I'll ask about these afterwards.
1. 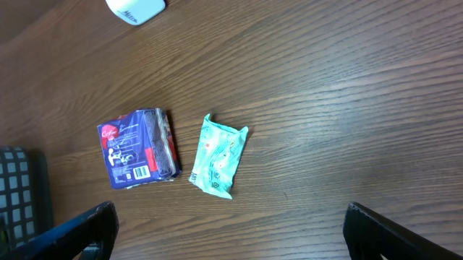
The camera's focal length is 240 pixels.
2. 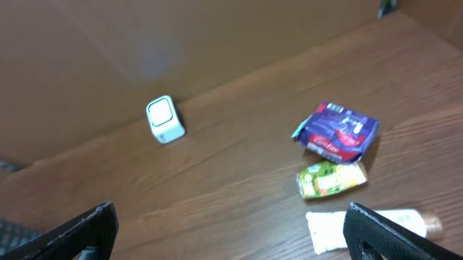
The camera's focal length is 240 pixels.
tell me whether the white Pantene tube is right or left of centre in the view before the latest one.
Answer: left
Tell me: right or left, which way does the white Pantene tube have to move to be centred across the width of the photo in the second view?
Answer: left
